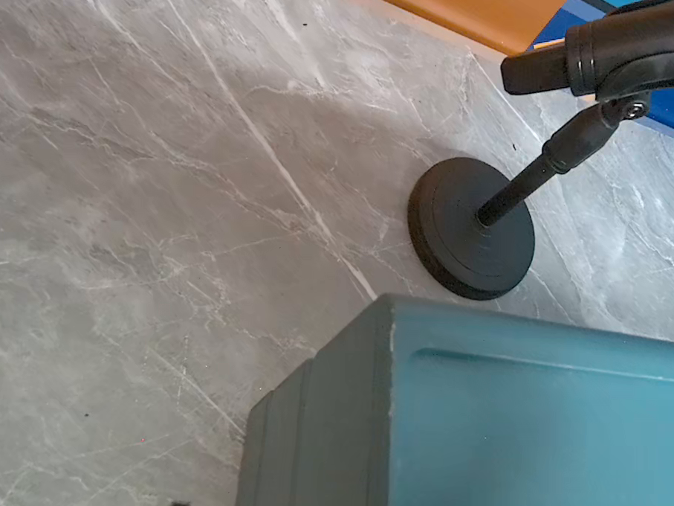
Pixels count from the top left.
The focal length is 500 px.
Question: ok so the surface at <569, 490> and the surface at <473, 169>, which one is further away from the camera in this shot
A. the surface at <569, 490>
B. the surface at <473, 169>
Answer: B

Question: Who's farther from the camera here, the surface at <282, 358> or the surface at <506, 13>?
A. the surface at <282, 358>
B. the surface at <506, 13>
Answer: B

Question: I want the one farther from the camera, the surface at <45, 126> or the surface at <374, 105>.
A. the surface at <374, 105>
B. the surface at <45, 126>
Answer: A

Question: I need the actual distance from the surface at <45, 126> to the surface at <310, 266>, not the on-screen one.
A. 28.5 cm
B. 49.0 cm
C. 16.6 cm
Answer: C

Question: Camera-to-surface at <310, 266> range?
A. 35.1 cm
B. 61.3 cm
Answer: A

